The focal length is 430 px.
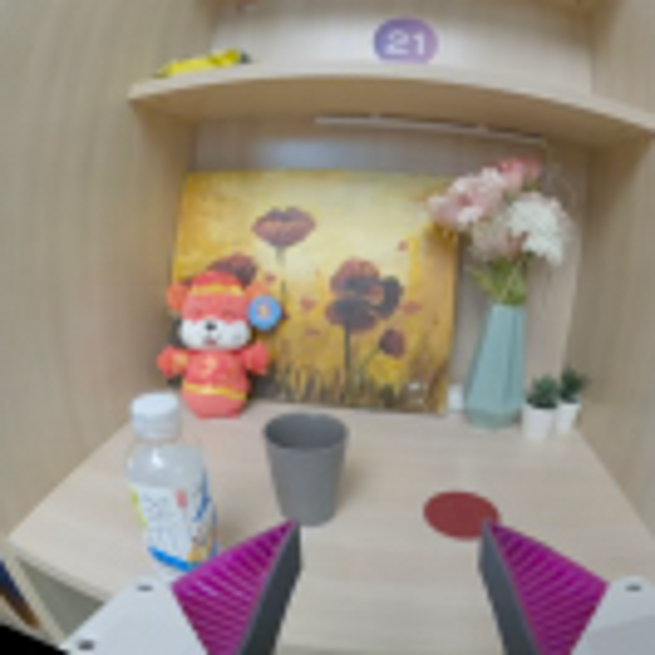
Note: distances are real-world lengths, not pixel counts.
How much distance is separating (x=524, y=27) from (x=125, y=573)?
39.93 inches

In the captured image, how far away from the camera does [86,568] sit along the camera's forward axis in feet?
1.071

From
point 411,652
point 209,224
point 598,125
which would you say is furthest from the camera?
point 209,224

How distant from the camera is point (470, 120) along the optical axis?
24.64 inches

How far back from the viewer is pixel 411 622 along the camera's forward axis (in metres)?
0.296

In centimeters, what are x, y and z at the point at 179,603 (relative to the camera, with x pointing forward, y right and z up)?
(8.9, -4.1, -6.9)

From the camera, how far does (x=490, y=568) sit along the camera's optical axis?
12.1 centimetres

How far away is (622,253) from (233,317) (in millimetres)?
597

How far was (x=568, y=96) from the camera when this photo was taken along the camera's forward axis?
41.9cm

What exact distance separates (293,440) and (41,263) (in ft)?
1.219

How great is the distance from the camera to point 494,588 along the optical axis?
4.35 inches

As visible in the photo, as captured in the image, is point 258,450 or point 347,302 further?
point 347,302

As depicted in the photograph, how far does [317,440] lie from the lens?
469mm

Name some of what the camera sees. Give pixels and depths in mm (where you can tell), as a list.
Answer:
- flower painting (327, 293): 710 mm
- orange plush toy (219, 337): 634 mm
- grey cup (307, 465): 393 mm
- wooden desk (376, 573): 359 mm
- small plant (554, 396): 600 mm
- clear plastic water bottle (164, 485)

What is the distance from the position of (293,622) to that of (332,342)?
469 mm

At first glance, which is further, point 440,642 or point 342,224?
point 342,224

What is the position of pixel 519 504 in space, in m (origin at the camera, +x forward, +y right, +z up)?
(0.453, 0.229, -0.214)

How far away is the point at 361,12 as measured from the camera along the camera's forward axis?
65.1 cm
